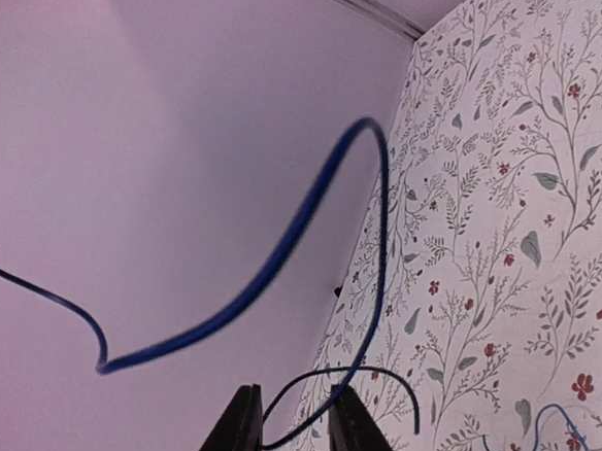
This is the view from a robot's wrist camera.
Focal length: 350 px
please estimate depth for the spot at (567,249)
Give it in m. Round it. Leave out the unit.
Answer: 0.21
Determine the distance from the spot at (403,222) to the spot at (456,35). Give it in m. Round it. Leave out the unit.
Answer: 0.33
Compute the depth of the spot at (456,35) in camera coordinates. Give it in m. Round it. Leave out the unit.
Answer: 0.48
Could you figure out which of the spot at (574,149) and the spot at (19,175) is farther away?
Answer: spot at (19,175)
